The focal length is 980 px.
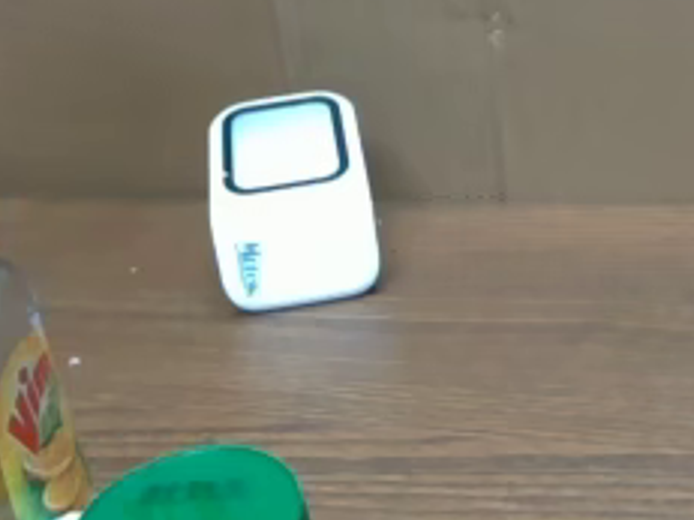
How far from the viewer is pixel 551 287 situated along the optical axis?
21.07 inches

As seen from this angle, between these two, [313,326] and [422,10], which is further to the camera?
[422,10]

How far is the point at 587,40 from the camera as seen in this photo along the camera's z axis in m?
0.585

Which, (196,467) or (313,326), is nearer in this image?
(196,467)

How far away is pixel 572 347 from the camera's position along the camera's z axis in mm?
478

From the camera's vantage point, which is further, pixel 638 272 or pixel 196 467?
pixel 638 272

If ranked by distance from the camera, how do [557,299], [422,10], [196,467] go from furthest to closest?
1. [422,10]
2. [557,299]
3. [196,467]

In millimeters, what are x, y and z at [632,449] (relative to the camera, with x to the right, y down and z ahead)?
(120, 79, 401)

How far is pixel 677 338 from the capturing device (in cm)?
47.2

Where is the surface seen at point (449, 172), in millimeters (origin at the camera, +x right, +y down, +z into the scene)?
(71, -59, 659)

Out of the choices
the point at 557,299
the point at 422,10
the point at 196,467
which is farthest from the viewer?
the point at 422,10

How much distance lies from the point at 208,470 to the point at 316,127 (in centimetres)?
32.3

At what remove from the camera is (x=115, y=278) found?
634 millimetres

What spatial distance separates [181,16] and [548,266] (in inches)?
12.31

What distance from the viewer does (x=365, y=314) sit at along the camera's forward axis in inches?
21.34

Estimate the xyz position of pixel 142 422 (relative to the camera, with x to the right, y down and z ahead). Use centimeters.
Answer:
(-9.7, 7.8, 47.8)

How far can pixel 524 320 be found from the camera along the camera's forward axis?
0.509 metres

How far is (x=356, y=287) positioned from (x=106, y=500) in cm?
28.3

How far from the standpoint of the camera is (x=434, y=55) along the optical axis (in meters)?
0.626

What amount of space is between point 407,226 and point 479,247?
62 millimetres

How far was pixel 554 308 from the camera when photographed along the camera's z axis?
51.4cm

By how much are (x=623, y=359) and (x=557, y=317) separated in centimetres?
5.3

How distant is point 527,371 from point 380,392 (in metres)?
0.071
